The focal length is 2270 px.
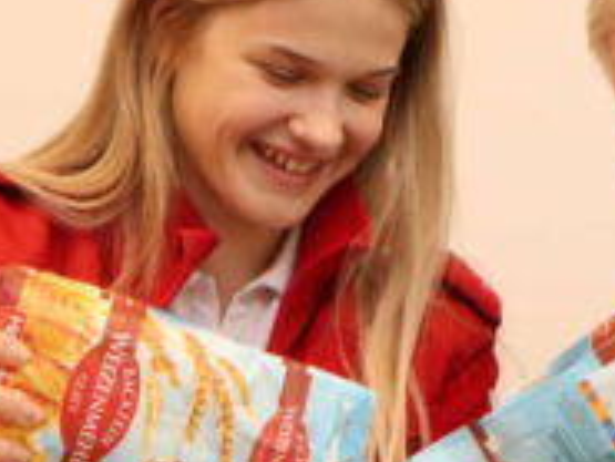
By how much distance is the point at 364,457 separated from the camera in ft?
3.82

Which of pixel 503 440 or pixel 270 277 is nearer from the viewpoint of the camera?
pixel 503 440

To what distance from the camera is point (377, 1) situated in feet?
5.26

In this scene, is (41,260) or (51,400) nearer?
(51,400)

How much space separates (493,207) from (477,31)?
175 mm

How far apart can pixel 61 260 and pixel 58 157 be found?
98 millimetres

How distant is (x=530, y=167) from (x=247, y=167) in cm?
68

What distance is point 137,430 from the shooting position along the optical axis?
3.70ft

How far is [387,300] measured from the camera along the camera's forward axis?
65.9 inches

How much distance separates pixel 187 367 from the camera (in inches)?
44.5

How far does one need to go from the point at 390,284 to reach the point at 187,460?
57cm

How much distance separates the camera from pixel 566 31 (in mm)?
2247

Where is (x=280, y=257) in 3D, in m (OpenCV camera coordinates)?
(-0.02, 0.02, 1.74)

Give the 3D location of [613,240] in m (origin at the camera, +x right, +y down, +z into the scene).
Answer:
(0.30, 0.01, 2.24)

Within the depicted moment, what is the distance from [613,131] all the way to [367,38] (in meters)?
0.69

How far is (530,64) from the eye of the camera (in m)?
2.25

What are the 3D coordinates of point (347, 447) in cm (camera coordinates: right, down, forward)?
(2, 11, 116)

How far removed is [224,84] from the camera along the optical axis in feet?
5.24

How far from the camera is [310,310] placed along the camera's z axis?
1.71m

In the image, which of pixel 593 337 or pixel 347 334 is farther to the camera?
pixel 347 334

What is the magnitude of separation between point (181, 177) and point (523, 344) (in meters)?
0.65
